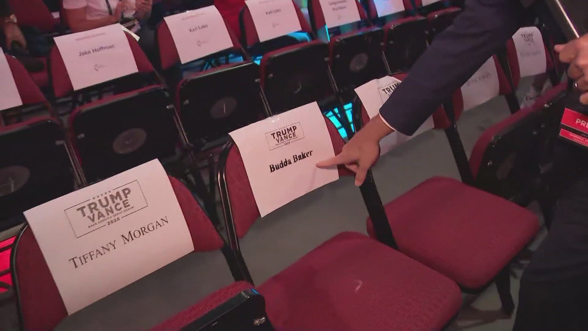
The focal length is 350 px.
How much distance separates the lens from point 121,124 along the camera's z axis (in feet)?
5.31

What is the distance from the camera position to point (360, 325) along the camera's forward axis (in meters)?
0.88

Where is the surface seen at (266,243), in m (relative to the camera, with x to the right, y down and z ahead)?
(-0.14, 0.41, 1.83)

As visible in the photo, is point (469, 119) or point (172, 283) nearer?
point (172, 283)

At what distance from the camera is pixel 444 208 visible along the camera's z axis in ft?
4.17

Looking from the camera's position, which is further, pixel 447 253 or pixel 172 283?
pixel 172 283

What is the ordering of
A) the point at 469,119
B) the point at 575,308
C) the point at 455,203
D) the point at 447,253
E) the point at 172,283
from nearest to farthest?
1. the point at 575,308
2. the point at 447,253
3. the point at 455,203
4. the point at 172,283
5. the point at 469,119

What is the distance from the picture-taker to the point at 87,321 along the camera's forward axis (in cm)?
152

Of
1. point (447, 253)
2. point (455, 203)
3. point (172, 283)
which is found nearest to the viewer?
point (447, 253)

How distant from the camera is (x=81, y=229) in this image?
83cm

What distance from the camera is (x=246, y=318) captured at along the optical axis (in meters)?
0.57

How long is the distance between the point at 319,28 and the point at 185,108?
1.59 metres

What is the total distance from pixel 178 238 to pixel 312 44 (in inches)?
56.9

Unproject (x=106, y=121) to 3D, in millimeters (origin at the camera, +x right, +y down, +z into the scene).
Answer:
(-840, -196, 1568)

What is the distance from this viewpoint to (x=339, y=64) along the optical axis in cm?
225

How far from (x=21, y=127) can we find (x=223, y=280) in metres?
1.04

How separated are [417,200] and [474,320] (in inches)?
20.8

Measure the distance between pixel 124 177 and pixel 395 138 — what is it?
0.97 metres

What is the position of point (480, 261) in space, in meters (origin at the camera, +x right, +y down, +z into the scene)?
(0.56, 0.29, 1.04)

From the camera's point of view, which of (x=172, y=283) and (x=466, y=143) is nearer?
(x=172, y=283)

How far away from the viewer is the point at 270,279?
3.55ft

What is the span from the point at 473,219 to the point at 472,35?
0.67 m

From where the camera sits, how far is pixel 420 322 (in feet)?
2.84
